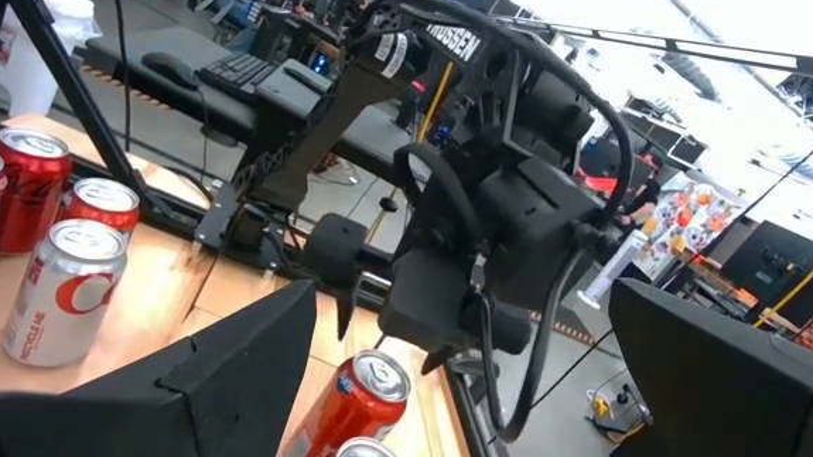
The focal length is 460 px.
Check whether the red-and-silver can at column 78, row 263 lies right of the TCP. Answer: no
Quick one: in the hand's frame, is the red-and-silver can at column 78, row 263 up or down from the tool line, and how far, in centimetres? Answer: 10.7 down
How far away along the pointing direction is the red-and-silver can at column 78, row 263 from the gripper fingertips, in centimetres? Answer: 23.0
